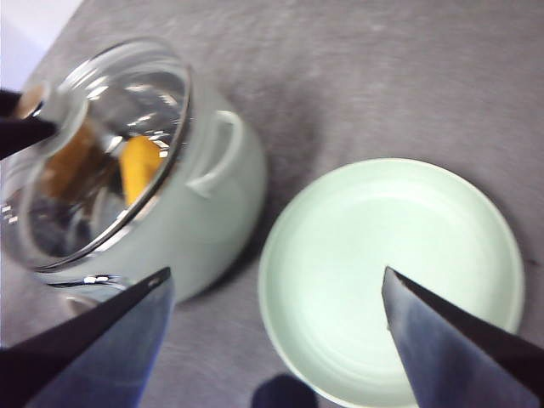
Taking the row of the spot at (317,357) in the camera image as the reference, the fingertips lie above it.
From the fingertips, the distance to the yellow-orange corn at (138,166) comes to 0.306 metres.
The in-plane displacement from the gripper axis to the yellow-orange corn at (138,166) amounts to 0.144 metres to the left and 0.035 metres down.
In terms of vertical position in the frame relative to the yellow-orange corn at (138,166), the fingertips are further down.
